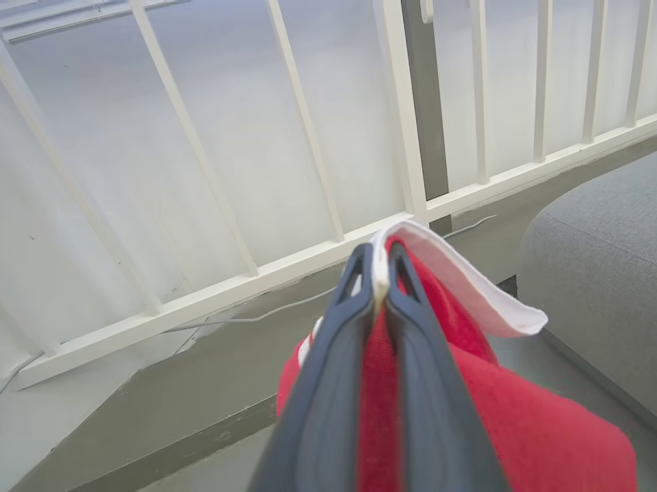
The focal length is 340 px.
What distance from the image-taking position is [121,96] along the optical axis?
28.41 inches

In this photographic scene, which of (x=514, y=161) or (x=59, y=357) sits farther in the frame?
(x=514, y=161)

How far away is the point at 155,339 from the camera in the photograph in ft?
2.802

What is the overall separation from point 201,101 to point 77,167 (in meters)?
0.293

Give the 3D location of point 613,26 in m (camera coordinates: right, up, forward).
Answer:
(0.827, 0.644, 0.831)

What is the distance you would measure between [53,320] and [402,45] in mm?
847

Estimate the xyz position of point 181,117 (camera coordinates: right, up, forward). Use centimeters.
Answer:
(-23.3, 20.5, 54.8)

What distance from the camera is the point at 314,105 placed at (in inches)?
33.00

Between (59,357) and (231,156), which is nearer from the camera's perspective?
(59,357)

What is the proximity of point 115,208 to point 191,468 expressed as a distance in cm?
57.7

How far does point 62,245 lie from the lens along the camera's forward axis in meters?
0.696

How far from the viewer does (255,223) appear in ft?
3.067

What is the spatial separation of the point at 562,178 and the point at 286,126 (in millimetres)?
982

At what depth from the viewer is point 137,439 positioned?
0.677 metres

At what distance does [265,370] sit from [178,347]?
28.4 centimetres

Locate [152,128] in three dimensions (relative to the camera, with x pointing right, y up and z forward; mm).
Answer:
(-386, 261, 766)

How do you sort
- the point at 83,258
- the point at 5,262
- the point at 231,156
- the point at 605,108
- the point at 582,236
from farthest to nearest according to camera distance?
the point at 605,108, the point at 231,156, the point at 83,258, the point at 5,262, the point at 582,236

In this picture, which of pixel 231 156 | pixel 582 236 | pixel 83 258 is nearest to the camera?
pixel 582 236

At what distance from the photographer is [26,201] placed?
0.639 m

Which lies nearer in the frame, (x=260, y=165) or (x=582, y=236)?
(x=582, y=236)

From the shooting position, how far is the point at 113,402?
30.64 inches

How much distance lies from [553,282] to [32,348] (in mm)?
937

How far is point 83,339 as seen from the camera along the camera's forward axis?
68.0 centimetres
